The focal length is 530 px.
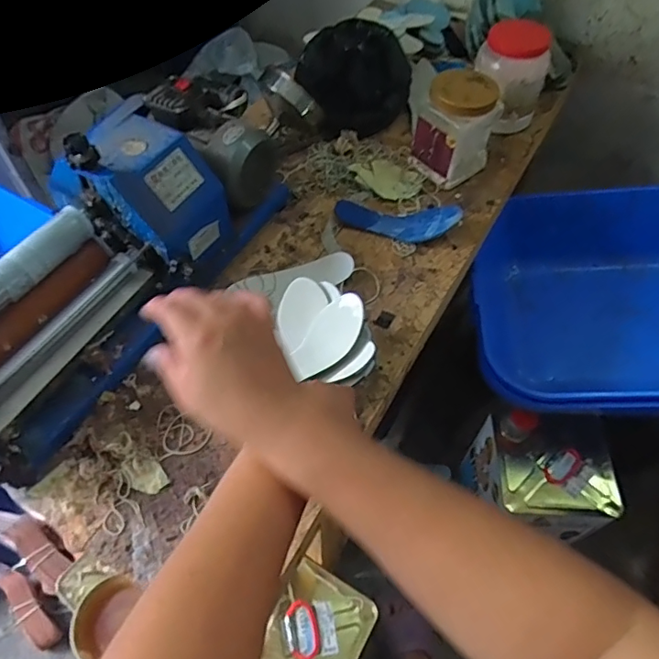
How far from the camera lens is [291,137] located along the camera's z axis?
3.709 ft

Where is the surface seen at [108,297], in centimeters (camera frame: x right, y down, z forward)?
(-31.6, -4.6, 75.1)

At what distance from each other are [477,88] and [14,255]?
0.80m

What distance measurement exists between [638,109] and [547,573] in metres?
1.49

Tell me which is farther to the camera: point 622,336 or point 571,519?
point 622,336

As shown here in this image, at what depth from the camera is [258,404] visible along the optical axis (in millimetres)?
332

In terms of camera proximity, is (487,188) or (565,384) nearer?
(487,188)

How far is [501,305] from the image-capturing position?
1.20 m

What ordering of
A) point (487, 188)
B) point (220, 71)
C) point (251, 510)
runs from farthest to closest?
point (220, 71) → point (487, 188) → point (251, 510)

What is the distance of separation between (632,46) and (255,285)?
1.12m

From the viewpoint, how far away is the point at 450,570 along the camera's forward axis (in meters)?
0.30

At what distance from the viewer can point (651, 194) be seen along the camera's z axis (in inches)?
45.54

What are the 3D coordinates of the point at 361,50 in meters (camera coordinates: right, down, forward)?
(0.068, -0.592, 1.123)

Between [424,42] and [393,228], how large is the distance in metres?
0.56

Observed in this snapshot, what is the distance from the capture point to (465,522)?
0.996 ft

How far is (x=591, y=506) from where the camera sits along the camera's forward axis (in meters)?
1.05

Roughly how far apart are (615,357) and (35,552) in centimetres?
136.4

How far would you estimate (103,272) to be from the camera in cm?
75.5

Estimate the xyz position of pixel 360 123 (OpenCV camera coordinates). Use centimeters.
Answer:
(6.6, -44.0, 112.7)

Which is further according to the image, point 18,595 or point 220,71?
point 220,71

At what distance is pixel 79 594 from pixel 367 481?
2.836 ft

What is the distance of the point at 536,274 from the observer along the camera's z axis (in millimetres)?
1285

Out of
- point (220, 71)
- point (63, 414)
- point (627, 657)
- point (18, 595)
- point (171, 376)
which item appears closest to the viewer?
point (627, 657)
